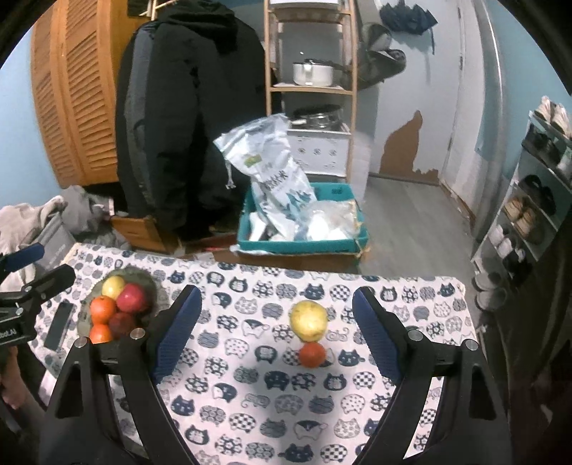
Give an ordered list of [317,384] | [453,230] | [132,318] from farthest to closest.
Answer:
[453,230] > [132,318] > [317,384]

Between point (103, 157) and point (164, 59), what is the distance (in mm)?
516

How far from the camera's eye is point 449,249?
96.6cm

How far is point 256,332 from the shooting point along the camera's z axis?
369 millimetres

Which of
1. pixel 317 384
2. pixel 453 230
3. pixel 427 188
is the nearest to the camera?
pixel 317 384

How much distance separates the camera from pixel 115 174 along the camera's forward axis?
2.367ft

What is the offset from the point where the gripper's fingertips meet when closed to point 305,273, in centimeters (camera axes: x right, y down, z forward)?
(5.7, 4.9, 31.3)

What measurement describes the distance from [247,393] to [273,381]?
1.90 inches

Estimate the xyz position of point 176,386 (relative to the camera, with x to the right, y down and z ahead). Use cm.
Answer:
(-16.3, 25.3, 26.9)

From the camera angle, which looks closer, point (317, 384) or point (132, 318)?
point (317, 384)

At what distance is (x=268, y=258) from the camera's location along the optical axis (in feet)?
1.959

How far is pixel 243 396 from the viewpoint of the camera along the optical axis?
0.921 ft

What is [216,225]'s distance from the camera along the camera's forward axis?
985 mm

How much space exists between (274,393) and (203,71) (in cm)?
76.7

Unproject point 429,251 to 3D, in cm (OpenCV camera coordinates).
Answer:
(82.6, 10.8, 97.8)

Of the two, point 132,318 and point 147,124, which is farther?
point 147,124

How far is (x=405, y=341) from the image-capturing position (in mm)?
67

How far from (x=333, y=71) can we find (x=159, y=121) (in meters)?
0.594

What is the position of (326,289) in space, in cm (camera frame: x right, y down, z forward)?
(9.8, 11.4, 42.0)

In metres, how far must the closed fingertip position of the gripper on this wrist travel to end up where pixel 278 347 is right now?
0.277

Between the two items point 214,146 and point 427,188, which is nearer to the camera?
point 214,146

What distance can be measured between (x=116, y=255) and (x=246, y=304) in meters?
0.407

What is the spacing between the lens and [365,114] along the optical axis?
883 mm

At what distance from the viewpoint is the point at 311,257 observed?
0.589 metres

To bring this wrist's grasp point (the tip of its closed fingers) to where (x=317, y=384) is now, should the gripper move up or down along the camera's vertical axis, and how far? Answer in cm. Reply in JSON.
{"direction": "down", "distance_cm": 21.5}

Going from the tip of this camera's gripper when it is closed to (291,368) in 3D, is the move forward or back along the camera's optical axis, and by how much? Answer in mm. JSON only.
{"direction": "forward", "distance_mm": 192}

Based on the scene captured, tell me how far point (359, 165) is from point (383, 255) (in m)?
0.482
